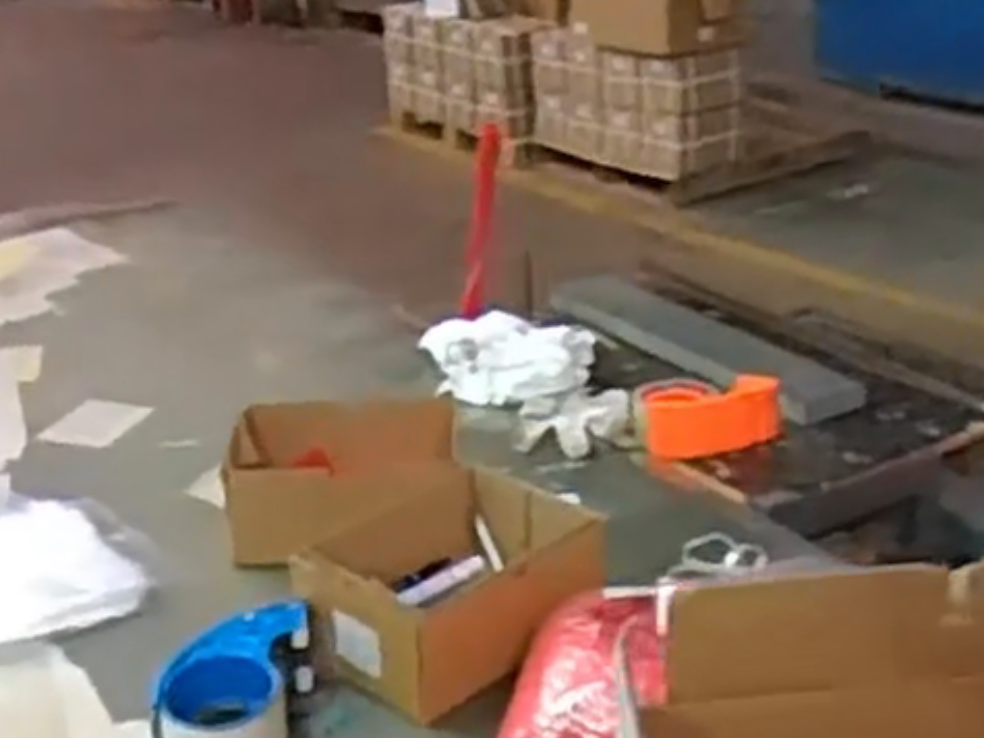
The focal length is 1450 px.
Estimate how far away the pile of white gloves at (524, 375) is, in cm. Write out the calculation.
Endpoints: (432, 364), (629, 402)
True size ≈ 21.5 cm
Size in the image = √((629 - 432)² + (402 - 364)²) = 201 px
Distance from the camera = focal length × true size / size in the image = 1450 × 21.5 / 201 = 155.1 cm
